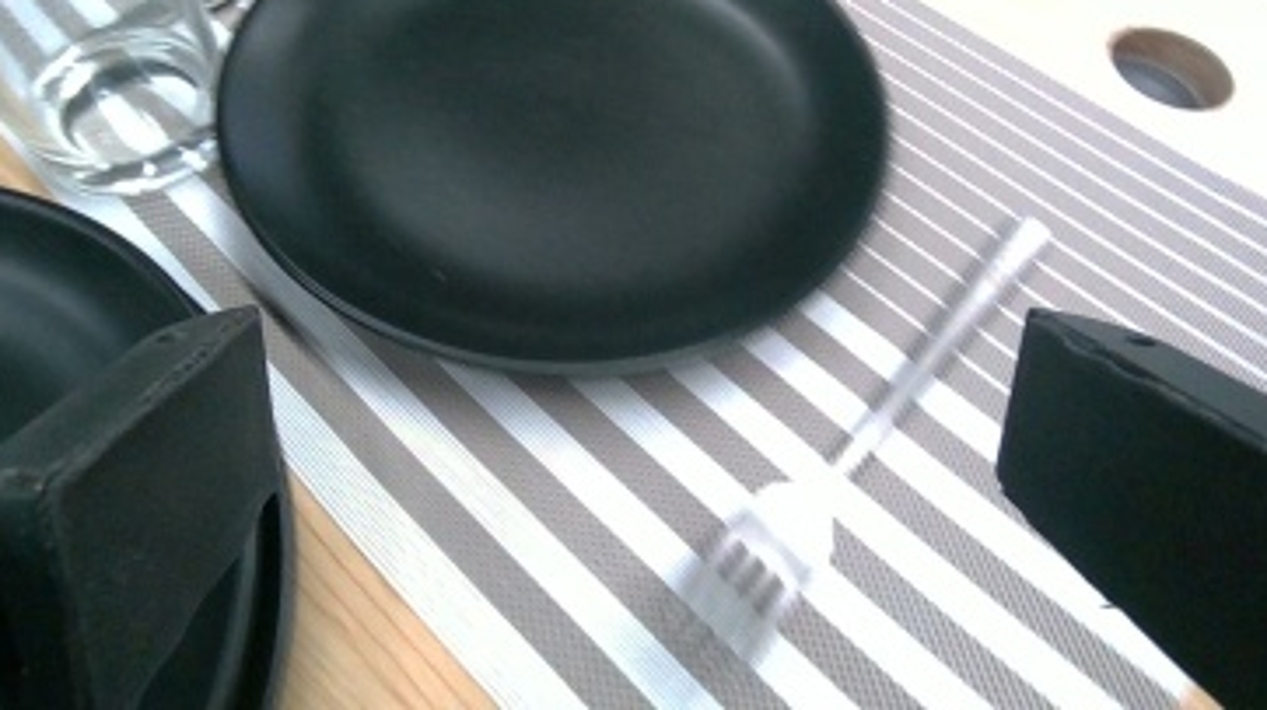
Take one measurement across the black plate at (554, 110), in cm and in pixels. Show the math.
Physical size ~ 20.4 cm
Edge pixels: (218, 125), (883, 125)
Apparent size = 883 - 218 = 665 px
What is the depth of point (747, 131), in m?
0.259
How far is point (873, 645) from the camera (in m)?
0.187
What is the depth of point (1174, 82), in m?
0.317
